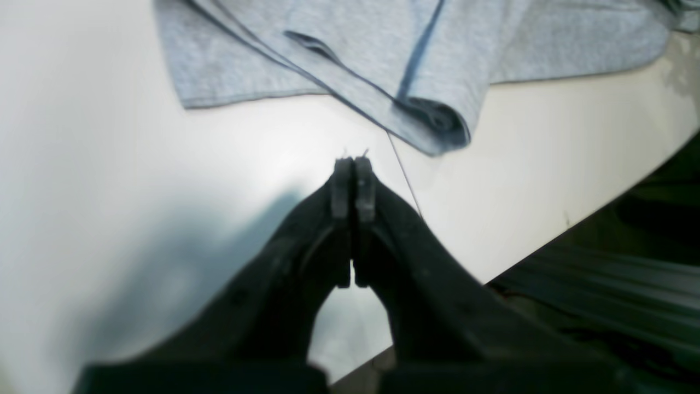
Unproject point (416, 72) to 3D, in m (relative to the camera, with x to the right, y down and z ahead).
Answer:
(0.036, -0.076, 0.178)

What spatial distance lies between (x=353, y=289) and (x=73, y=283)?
16.0cm

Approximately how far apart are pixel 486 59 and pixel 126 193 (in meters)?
0.228

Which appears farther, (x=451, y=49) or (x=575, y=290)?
(x=575, y=290)

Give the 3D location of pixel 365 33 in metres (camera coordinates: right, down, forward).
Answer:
(0.006, -0.105, 0.188)

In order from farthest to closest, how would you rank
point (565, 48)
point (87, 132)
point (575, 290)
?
point (575, 290) → point (565, 48) → point (87, 132)

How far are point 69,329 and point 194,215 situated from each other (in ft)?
0.305

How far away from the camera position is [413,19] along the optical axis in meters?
0.195

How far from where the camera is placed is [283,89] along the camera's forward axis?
17.8 centimetres

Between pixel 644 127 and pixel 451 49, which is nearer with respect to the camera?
pixel 451 49

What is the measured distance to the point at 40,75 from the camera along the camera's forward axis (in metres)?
0.154

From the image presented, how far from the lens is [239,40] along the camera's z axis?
0.565 ft

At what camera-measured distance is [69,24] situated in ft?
0.509

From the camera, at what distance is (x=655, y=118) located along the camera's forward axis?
26.3 centimetres

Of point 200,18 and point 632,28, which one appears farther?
point 632,28

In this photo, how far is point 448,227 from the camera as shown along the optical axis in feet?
0.703

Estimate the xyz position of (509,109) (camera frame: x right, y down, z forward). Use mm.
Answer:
(115, -68, 222)

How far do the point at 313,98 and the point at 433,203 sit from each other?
0.355 ft

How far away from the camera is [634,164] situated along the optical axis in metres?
0.258

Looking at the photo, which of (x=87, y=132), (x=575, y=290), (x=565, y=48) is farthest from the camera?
(x=575, y=290)

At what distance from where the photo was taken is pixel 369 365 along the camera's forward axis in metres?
0.200

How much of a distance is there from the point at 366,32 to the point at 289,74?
5.7 cm

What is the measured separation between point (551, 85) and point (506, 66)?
45mm
